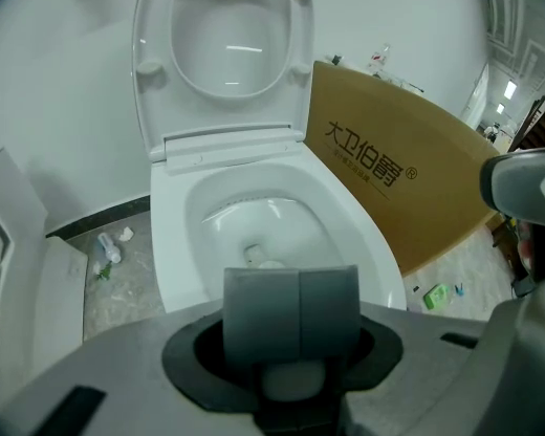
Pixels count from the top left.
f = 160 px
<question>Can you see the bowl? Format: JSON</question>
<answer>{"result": true}</answer>
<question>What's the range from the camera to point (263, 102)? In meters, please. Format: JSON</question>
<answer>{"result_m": 0.307}</answer>
